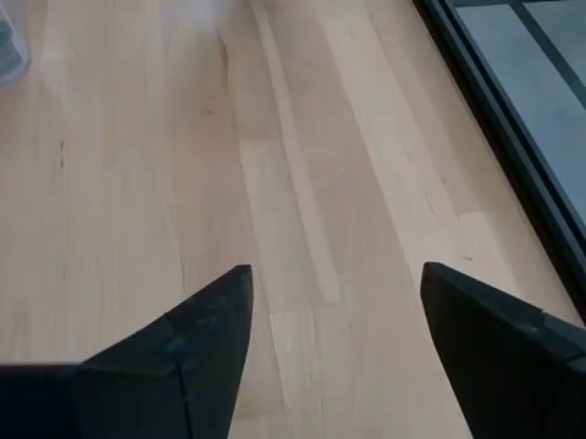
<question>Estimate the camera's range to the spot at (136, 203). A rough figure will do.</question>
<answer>0.27 m</answer>
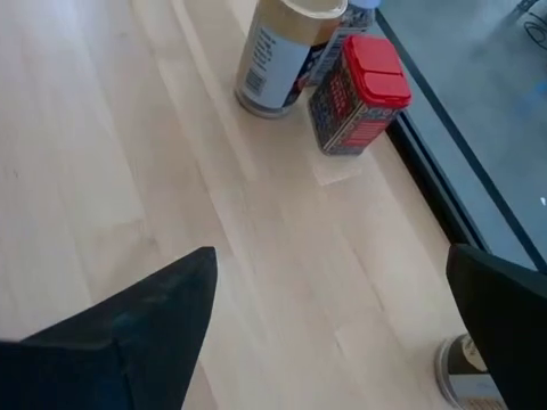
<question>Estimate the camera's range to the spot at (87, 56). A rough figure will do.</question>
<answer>0.31 m</answer>
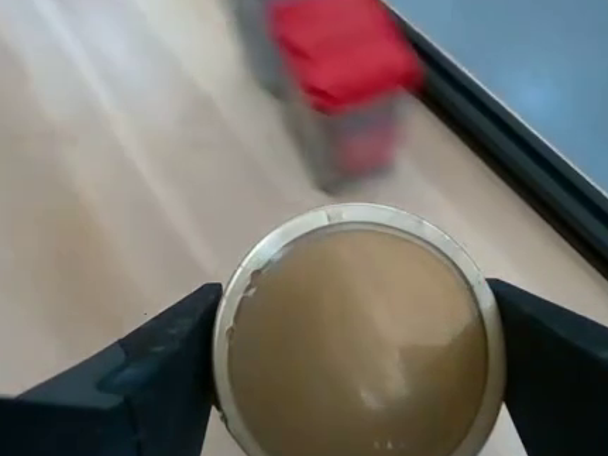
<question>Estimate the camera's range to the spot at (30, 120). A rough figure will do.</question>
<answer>0.30 m</answer>
